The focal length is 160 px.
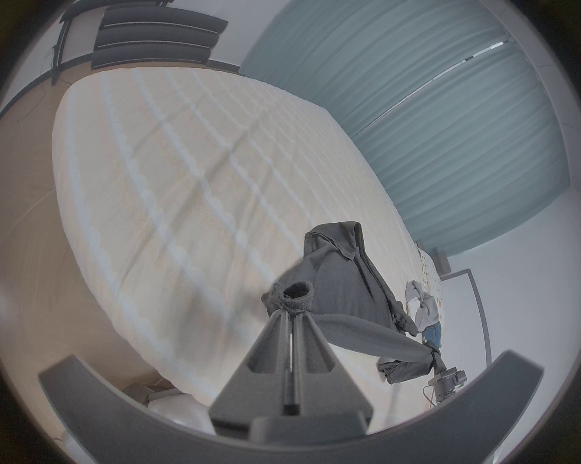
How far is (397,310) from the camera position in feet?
1.276

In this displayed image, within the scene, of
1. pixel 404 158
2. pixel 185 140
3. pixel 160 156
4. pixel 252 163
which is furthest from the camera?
pixel 404 158

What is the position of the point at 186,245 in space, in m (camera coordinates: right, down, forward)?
(-0.114, 0.016, 0.154)

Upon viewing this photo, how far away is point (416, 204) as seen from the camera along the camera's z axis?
4.270 feet

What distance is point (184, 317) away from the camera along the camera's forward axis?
0.126 metres

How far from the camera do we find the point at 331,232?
1.068ft

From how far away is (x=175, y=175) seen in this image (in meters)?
0.169

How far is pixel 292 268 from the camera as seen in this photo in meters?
0.236

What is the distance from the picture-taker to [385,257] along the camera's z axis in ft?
1.725

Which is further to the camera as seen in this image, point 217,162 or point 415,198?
point 415,198

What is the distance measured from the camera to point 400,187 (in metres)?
1.307

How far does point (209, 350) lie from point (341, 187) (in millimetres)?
518

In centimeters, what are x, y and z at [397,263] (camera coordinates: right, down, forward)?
(48.2, 14.3, 61.1)

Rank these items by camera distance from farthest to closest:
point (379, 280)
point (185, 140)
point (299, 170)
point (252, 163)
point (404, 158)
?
point (404, 158), point (379, 280), point (299, 170), point (252, 163), point (185, 140)

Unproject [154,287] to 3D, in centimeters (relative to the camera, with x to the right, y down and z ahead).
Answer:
(-13.2, 5.4, 11.8)

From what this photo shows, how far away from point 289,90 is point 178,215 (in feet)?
6.152

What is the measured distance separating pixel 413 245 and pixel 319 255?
132.7 centimetres

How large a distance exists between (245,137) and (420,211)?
5.738ft

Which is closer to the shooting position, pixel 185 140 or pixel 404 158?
pixel 185 140

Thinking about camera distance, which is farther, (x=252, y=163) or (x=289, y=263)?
(x=252, y=163)

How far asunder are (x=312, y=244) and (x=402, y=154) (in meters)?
1.507

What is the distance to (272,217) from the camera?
0.824ft

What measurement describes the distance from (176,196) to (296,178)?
244mm
